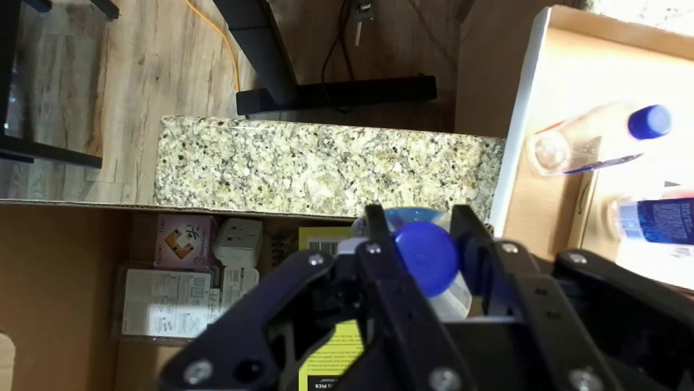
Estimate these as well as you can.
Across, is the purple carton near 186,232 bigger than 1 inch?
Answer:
Yes
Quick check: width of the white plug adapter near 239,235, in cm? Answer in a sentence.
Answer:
The breadth of the white plug adapter near 239,235 is about 5 centimetres.
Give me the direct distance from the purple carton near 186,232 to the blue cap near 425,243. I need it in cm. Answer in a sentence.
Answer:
A straight line from the purple carton near 186,232 to the blue cap near 425,243 would be 37 centimetres long.
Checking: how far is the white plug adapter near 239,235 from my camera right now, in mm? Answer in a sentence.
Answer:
The white plug adapter near 239,235 lies at roughly 479 millimetres from the camera.
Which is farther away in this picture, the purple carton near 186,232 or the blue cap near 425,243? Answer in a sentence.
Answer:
Depth comparison of the purple carton near 186,232 and the blue cap near 425,243: the farther is the purple carton.
